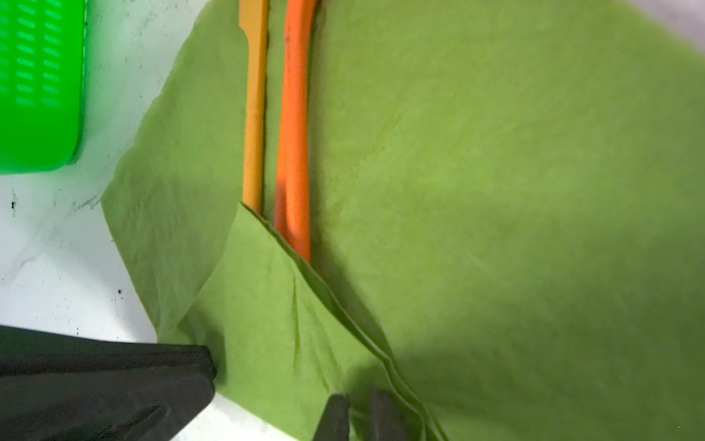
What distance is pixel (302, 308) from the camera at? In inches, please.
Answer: About 4 in
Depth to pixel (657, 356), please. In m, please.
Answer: About 0.06 m
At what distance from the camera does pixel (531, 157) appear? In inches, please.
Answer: About 3 in
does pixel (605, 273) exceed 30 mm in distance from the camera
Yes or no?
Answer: Yes
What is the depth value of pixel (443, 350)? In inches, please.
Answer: About 3 in
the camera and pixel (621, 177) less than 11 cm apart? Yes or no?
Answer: Yes
